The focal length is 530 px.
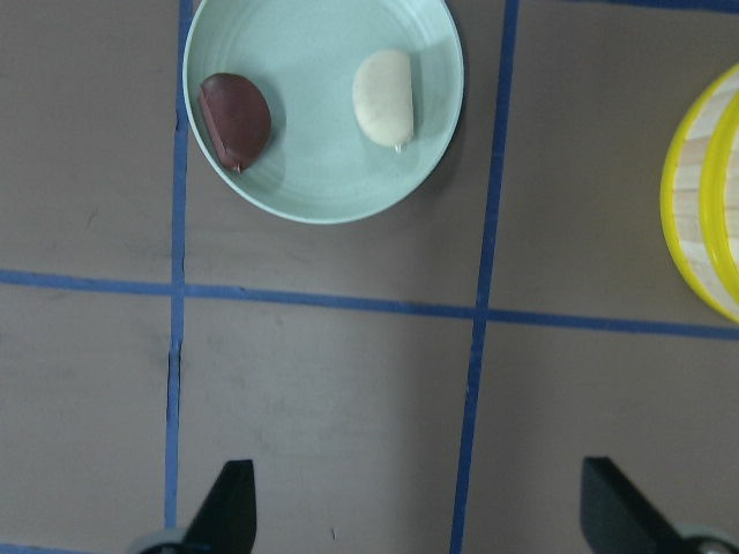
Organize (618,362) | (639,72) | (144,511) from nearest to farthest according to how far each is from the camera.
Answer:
(639,72) → (618,362) → (144,511)

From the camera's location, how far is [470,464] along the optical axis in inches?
17.25

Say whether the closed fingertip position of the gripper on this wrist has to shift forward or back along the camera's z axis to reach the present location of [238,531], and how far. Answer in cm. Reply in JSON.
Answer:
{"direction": "back", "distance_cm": 3.1}

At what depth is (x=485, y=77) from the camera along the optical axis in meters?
0.399

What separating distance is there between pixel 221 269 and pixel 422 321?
0.165 m

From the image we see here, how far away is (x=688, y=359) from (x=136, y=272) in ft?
1.456

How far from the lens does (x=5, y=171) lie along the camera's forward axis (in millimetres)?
419

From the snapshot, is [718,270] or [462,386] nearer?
[718,270]

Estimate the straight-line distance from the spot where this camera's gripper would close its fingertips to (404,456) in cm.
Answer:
29.3

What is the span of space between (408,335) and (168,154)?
9.26 inches

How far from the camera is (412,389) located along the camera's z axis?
0.432 meters

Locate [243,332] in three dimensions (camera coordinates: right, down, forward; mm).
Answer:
(-106, 46, 430)

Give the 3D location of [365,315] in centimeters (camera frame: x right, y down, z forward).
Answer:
(-0.7, 3.2, 42.5)

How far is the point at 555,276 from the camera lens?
0.416 metres

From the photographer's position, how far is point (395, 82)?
37.1 centimetres

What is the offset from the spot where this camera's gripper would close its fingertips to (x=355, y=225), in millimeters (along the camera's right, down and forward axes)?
(-27, -98, 256)

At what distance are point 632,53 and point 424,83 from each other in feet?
0.507

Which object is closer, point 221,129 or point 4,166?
point 221,129

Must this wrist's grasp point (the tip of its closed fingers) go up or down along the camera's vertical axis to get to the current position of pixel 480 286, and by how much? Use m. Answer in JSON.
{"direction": "up", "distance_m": 0.050}

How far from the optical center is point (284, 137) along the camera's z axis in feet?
1.334

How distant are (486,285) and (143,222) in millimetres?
275

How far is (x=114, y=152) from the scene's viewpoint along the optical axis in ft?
1.362

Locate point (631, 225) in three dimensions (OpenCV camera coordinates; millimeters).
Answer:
(197, -39, 409)

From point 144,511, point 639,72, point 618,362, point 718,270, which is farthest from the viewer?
point 144,511

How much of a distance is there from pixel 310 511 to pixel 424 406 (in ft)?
0.436

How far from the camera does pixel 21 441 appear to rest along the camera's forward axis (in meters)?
0.449
